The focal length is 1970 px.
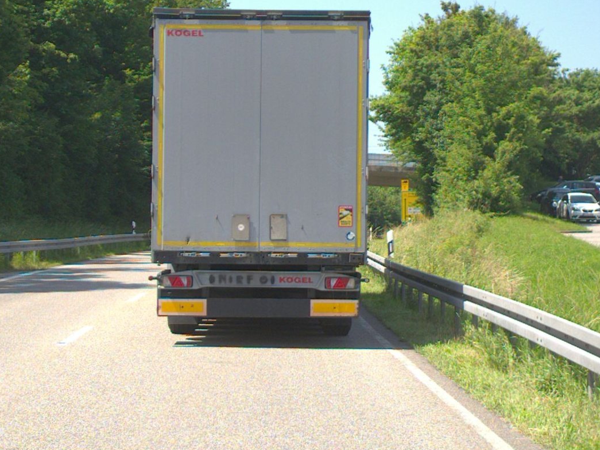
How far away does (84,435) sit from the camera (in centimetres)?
1379

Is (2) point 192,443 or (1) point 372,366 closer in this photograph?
(2) point 192,443

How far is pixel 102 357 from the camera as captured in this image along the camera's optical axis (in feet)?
69.7

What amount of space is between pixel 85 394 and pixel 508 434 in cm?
424

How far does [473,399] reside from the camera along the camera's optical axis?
17.1 m

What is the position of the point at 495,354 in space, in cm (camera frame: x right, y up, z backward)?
(212, -139, -2138)

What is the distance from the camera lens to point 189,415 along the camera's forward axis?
15.3 m

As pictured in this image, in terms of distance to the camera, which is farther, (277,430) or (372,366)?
(372,366)

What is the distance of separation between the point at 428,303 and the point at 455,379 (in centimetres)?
1412

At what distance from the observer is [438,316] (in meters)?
29.2

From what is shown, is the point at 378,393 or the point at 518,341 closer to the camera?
the point at 378,393

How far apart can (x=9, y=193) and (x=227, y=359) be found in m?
59.4

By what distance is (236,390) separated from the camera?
17606 mm

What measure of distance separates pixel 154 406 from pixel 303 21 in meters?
7.66

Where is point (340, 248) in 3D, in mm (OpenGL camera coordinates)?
(458, -265, -22551)

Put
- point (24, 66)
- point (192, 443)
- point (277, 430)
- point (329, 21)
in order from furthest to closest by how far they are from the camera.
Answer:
point (24, 66) > point (329, 21) > point (277, 430) > point (192, 443)

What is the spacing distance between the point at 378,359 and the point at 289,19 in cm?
396

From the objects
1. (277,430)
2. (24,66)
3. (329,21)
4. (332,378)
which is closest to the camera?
(277,430)

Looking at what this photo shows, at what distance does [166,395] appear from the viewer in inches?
669

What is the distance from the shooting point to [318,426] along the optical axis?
14.7 metres

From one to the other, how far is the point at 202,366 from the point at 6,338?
510cm

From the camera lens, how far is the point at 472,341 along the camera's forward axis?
23.5 meters

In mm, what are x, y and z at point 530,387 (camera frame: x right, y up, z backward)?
(2041, -1432, -17506)
